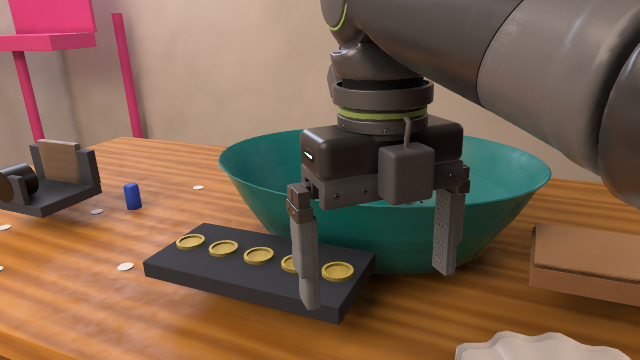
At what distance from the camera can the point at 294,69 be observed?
2252 millimetres

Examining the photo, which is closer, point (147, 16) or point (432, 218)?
point (432, 218)

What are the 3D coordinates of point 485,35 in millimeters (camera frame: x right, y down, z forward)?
(63, -55, 175)

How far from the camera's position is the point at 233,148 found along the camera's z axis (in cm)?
91.1

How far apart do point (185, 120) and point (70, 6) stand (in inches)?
30.99

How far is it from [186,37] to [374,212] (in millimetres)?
2149

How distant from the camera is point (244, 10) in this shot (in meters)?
2.26

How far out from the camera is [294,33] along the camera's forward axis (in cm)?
219.2

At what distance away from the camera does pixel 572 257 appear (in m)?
0.60

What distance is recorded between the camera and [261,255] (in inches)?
25.73

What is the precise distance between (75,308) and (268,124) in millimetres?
1805

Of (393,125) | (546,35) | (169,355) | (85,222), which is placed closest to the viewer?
(546,35)

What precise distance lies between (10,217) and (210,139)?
1.63 m

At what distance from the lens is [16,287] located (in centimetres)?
73.8

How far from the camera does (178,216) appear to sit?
3.224ft

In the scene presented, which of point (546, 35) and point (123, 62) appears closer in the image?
point (546, 35)

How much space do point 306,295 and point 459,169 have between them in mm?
146

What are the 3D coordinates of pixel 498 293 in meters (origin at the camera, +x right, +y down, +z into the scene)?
(0.262, 0.167, 0.677)

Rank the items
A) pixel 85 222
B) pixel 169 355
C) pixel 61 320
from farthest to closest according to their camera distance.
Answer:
pixel 85 222 → pixel 61 320 → pixel 169 355

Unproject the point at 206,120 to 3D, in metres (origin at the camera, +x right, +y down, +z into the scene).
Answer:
(-0.634, -0.332, 2.574)

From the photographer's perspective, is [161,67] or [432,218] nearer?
[432,218]

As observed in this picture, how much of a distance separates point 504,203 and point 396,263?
177 millimetres

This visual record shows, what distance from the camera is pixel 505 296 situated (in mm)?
669
